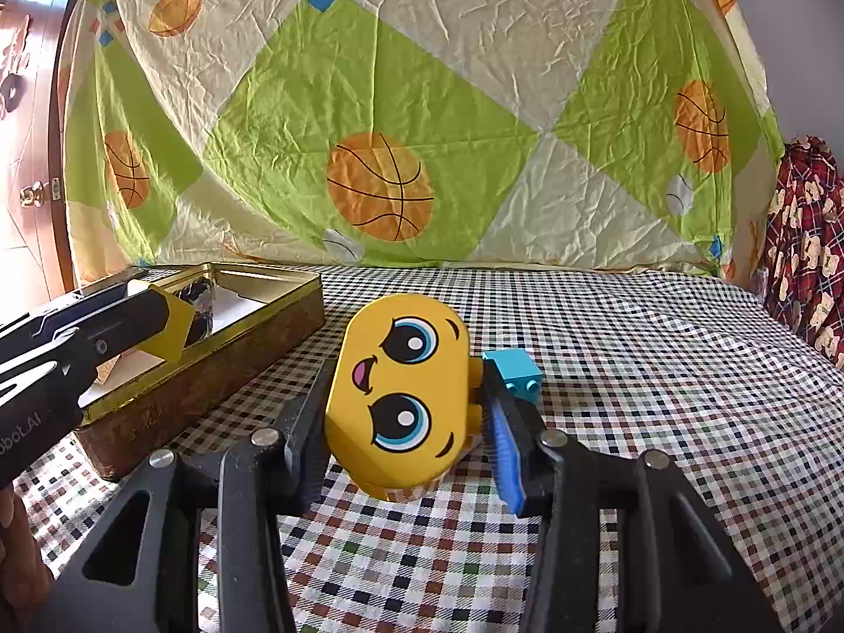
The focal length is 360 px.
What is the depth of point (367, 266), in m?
0.574
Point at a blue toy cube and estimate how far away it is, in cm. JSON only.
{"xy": [520, 375], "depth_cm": 21.8}
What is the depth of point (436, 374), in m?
0.097
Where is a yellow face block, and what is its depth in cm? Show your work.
Position in the image: (397, 402)
Opposite edges: (328, 398), (468, 393)
Span in the image = √((468 − 328)² + (398 − 393)²) = 140 px
Physical span ≈ 3.8 cm
Distance = focal length × physical span / span in the image = 360 × 3.8 / 140 = 9.8 cm
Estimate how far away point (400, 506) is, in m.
0.155
